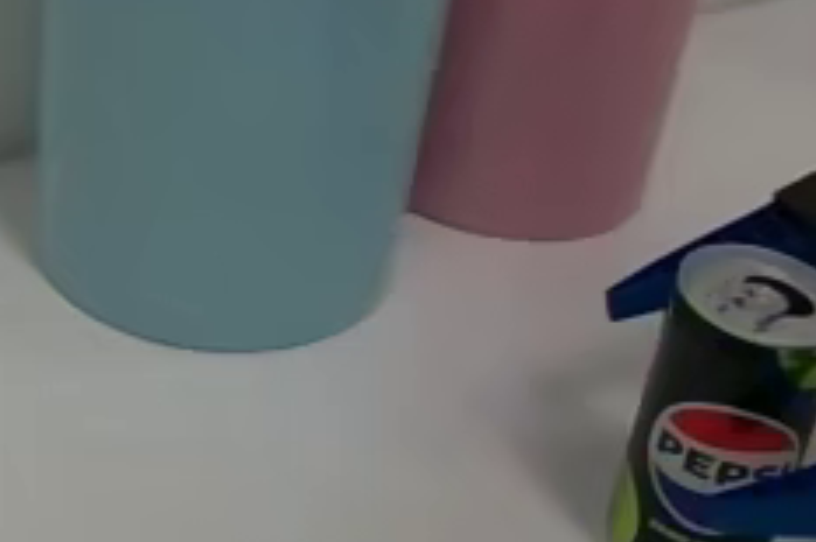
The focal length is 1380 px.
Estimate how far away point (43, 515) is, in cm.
40.6
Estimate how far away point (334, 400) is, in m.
0.483
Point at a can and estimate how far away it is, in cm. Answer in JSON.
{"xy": [744, 368], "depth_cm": 38.6}
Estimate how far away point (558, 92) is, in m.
0.581
